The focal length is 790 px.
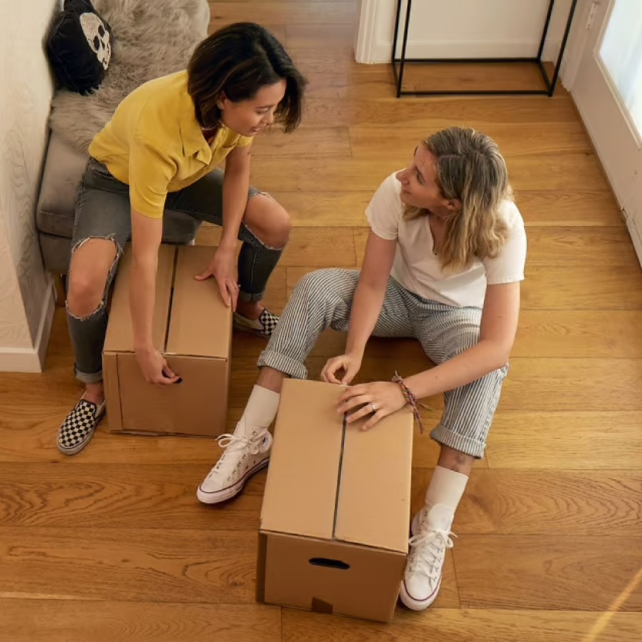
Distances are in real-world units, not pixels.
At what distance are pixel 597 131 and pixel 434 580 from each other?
1.67 m

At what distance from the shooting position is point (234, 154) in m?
1.66

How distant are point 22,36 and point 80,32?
0.28m

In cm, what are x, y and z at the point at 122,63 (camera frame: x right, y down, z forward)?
(-53, -69, 211)

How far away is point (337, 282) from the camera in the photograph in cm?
171

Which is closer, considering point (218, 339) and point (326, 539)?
point (326, 539)

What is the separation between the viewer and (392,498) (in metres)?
1.32

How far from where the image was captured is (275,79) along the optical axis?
1336mm

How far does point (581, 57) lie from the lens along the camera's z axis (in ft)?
8.87

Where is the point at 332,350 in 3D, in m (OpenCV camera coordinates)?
(0.03, 0.07, 1.95)

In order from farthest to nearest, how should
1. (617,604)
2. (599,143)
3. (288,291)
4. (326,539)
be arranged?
(599,143)
(288,291)
(617,604)
(326,539)

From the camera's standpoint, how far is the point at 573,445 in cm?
180

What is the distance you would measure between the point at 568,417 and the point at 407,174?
2.51ft

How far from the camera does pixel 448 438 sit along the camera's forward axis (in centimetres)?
154

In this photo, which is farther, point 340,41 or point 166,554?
point 340,41

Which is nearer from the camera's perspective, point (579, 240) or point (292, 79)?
point (292, 79)

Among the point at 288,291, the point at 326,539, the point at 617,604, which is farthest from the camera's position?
the point at 288,291

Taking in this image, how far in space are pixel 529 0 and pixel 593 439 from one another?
1.66m

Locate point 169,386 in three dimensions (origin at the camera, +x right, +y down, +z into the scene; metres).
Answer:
(-0.31, 0.14, 1.62)

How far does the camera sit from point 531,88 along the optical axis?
279cm

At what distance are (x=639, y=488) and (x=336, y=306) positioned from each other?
2.57 feet

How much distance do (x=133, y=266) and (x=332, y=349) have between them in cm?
64

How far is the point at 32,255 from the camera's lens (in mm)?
1751
